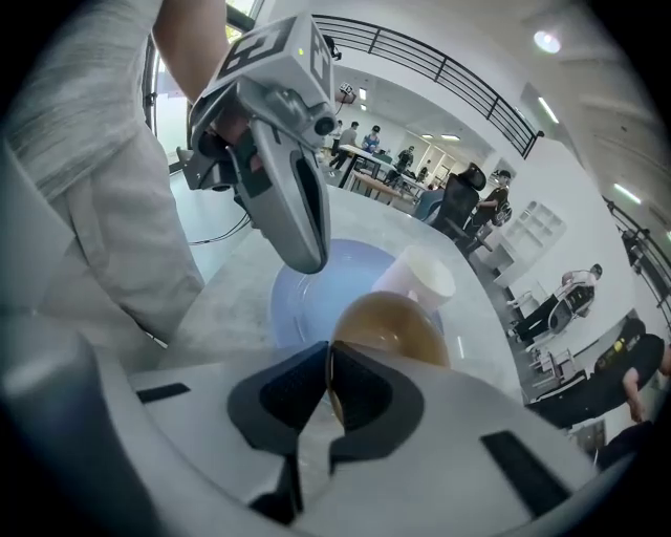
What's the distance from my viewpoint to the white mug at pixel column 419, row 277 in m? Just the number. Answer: 0.154
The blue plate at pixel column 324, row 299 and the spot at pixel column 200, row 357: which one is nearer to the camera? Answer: spot at pixel column 200, row 357
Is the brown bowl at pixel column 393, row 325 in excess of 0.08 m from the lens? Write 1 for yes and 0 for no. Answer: 1
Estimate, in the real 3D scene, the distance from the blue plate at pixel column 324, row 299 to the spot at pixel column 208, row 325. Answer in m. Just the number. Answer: 0.151
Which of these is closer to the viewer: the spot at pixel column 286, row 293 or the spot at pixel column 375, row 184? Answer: spot at pixel column 286, row 293
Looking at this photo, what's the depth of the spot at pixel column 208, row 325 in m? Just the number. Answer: 0.147
